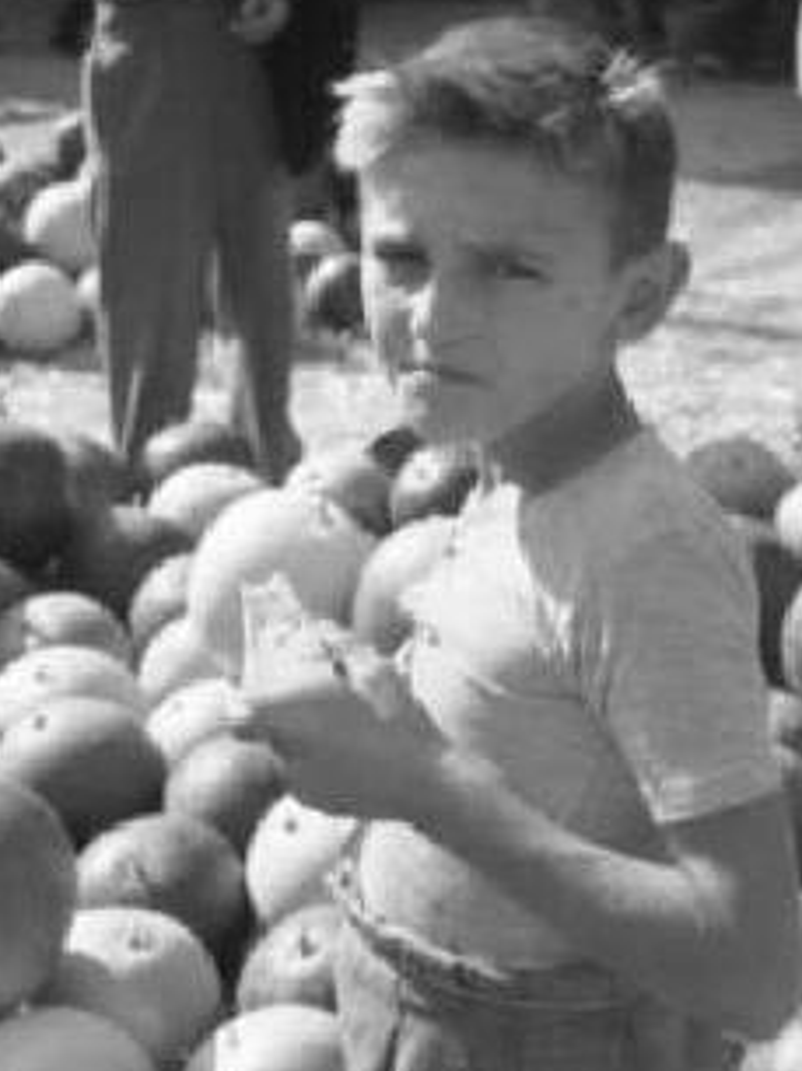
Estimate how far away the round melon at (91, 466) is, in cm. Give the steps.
Endpoints: (70, 430), (89, 513)
Real size ≈ 17.6 cm
Apparent size = √((89 − 70)² + (513 − 430)²) = 85 px
Focal length ≈ 2670 px
Distance = focal length × real size / apparent size = 2670 × 17.6 / 85 = 552.8 cm
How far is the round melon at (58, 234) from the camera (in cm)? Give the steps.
Endpoints: (77, 178), (77, 277)
Real size ≈ 31.5 cm
Apparent size = 277 − 178 = 99 px
Distance = focal length × real size / apparent size = 2670 × 31.5 / 99 = 849.5 cm
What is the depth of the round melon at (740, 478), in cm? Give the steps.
Endpoints: (698, 446), (770, 519)
Real size ≈ 20.2 cm
Apparent size = √((770 − 698)² + (519 − 446)²) = 103 px
Distance = focal length × real size / apparent size = 2670 × 20.2 / 103 = 523.6 cm
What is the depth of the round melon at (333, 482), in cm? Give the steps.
Endpoints: (293, 468), (388, 528)
Real size ≈ 21.7 cm
Apparent size = √((388 − 293)² + (528 − 468)²) = 112 px
Distance = focal length × real size / apparent size = 2670 × 21.7 / 112 = 517.3 cm
